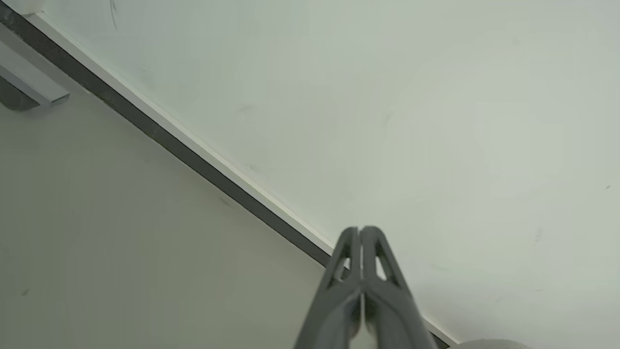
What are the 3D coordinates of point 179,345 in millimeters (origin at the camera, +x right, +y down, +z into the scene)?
(-201, 265, 516)

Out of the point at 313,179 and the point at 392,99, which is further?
the point at 313,179

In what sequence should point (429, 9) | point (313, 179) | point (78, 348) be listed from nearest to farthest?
point (78, 348), point (429, 9), point (313, 179)

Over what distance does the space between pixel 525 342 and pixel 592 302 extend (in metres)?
0.223

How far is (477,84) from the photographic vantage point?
1.824 ft

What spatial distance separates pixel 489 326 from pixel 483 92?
664 mm

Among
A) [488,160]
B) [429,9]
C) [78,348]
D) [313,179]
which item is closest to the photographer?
[78,348]

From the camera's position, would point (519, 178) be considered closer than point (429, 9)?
No

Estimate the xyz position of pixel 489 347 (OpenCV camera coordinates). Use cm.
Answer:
(34.2, 33.0, 56.7)

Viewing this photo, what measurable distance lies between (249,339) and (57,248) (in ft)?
1.070

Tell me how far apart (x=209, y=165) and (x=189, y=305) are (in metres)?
0.300

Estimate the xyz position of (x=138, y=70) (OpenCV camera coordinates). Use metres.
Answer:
(-0.316, -0.191, 0.681)

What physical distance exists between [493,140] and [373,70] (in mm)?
259

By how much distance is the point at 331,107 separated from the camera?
63.4 cm

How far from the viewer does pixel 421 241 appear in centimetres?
74.0

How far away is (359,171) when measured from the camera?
0.686 metres

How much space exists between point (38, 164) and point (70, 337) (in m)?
0.278

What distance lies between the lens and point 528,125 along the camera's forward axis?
56.6 cm

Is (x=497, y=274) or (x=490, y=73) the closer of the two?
(x=490, y=73)

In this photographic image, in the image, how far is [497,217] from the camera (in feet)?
2.184

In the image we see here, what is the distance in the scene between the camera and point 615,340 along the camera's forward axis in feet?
2.489

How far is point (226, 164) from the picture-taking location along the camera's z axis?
737 mm

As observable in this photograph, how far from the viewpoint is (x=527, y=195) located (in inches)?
24.71
